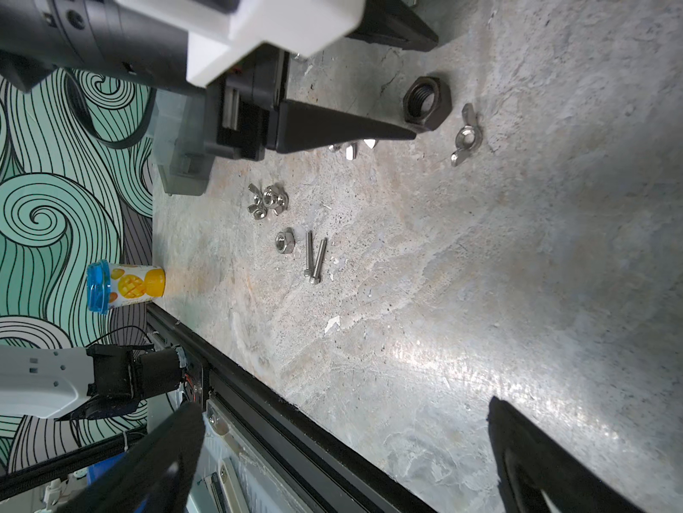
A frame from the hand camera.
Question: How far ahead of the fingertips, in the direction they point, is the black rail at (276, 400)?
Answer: Roughly 13.6 cm.

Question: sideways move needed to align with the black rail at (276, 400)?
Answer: Roughly 6.3 cm left.

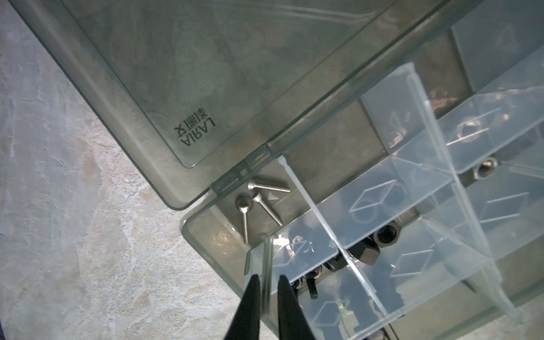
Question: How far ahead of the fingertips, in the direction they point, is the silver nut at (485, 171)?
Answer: Roughly 7.7 cm.

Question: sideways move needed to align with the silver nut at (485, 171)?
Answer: Roughly 17.7 cm right.

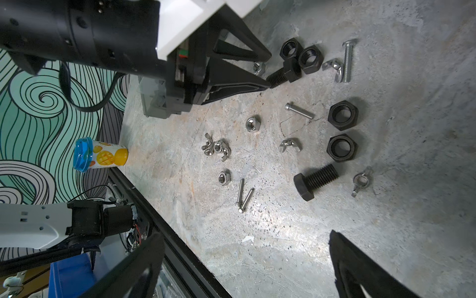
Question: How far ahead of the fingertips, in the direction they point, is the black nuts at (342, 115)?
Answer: Roughly 10.4 cm.

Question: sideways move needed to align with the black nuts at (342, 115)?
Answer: Roughly 10.1 cm right.

